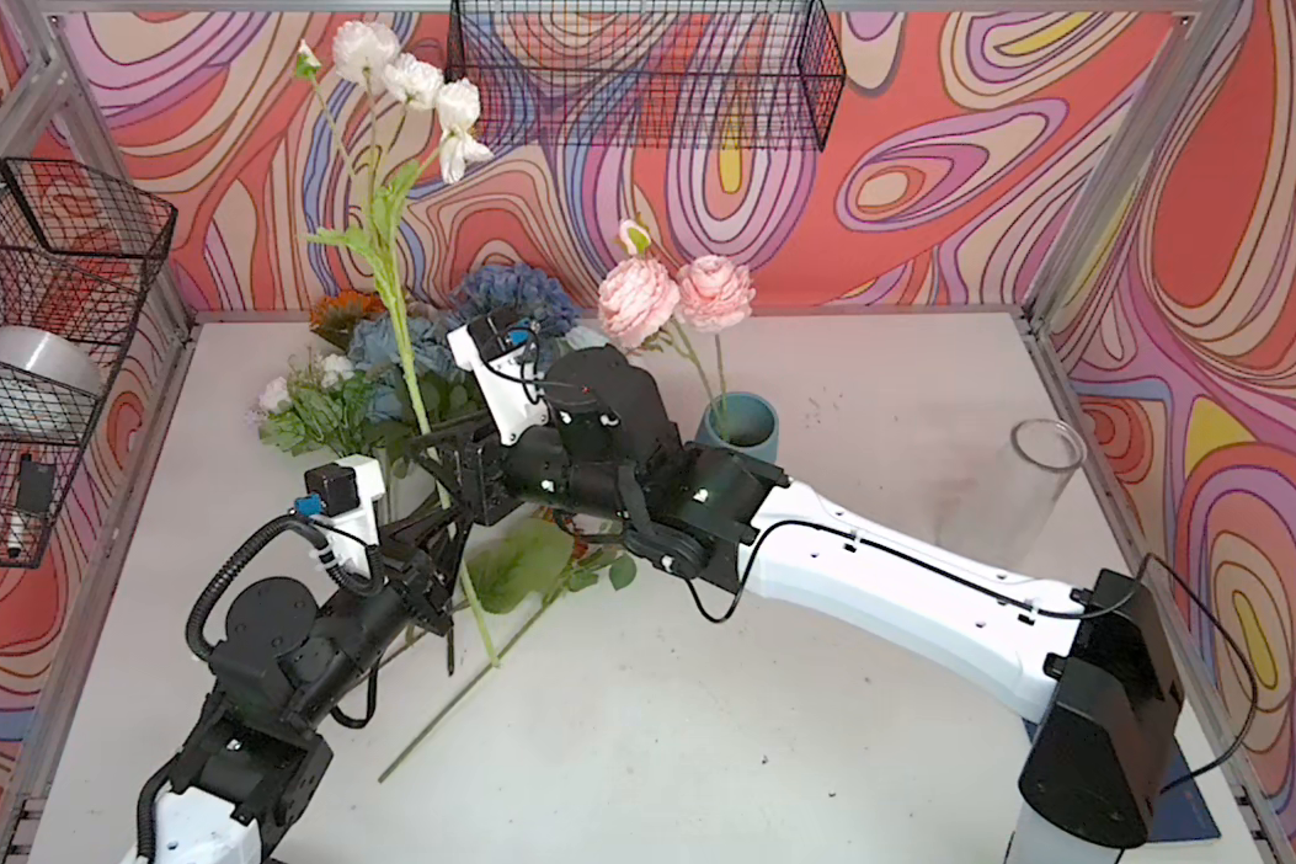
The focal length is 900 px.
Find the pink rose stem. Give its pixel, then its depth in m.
(644, 303), 0.743 m
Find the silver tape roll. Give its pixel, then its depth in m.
(33, 380), 0.712 m
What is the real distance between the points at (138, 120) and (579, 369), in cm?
75.1
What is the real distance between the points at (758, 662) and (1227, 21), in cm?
82.7
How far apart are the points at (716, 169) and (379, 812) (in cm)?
82.2
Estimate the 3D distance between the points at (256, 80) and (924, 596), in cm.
89.6
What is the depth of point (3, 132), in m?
0.87
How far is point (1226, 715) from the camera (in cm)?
93.0
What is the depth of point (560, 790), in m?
0.84
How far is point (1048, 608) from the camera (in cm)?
47.5
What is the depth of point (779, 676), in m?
0.91
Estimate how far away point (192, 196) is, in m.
1.13
